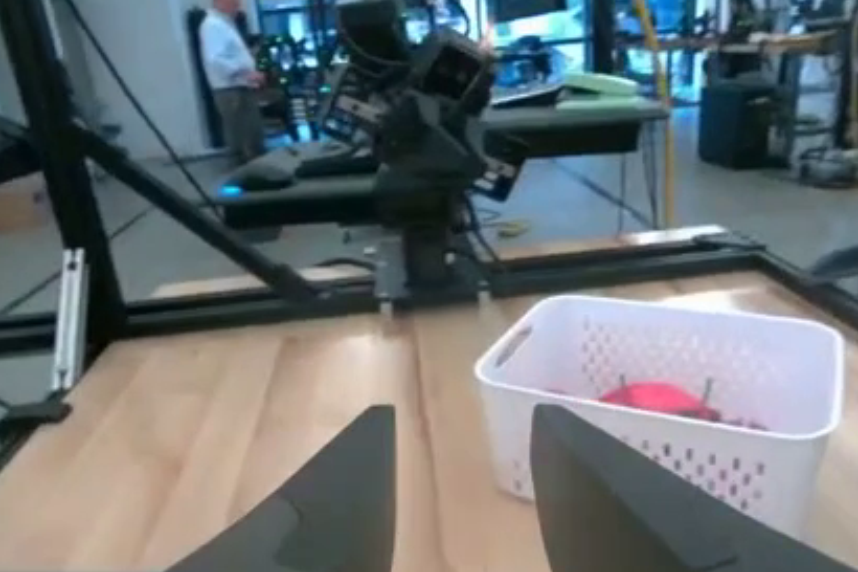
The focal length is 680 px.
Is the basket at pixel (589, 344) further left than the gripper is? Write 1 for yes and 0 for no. 0
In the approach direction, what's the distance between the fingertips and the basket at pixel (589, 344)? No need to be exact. 0.37 m
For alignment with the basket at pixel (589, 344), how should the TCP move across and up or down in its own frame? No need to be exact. right: 0.12 m and down: 0.15 m
